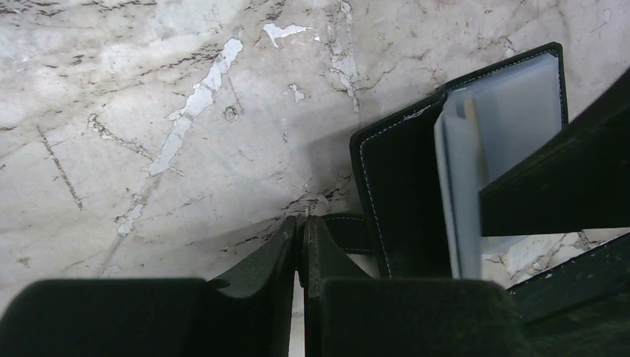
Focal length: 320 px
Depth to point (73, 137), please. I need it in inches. 4.6
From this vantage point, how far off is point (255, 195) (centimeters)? 14.4
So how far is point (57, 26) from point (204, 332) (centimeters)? 12.8
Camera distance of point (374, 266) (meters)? 0.171
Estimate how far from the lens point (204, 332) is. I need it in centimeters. 3.3
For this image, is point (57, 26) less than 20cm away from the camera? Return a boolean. True
